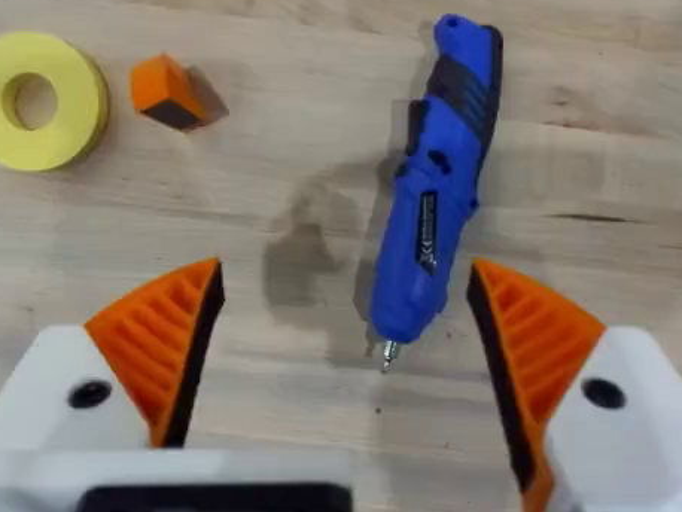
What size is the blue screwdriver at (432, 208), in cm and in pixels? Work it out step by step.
Physical size ≈ 20.0 cm
Edges: (404, 343), (472, 21)
Size in pixels = √((472 − 404)² + (343 − 21)²) = 329 px
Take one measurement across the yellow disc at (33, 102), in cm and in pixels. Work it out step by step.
Physical size ≈ 8.7 cm
Edges: (33, 33), (33, 170)
Size in pixels = 170 − 33 = 137 px
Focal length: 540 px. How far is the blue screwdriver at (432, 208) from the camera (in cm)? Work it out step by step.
Depth = focal length × physical size ÷ size in pixels = 540 × 20.0 ÷ 329 = 32.8 cm
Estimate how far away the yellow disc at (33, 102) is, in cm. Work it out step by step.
Depth = focal length × physical size ÷ size in pixels = 540 × 8.7 ÷ 137 = 34.3 cm
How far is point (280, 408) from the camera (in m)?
0.382
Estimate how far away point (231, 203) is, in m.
0.370
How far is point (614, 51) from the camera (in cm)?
36.4
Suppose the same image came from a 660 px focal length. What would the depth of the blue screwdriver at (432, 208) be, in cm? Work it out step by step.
Depth = focal length × physical size ÷ size in pixels = 660 × 20.0 ÷ 329 = 40.1 cm
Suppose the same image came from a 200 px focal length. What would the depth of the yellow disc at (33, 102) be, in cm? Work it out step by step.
Depth = focal length × physical size ÷ size in pixels = 200 × 8.7 ÷ 137 = 12.7 cm
